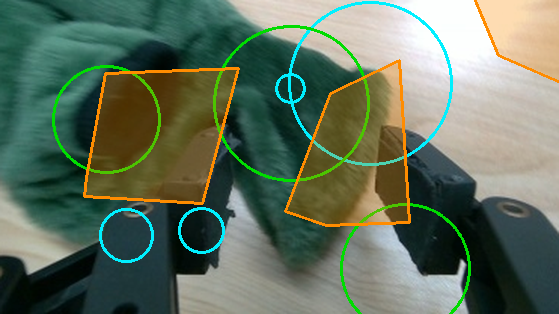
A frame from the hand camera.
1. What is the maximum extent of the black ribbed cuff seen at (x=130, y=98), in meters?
0.056 m
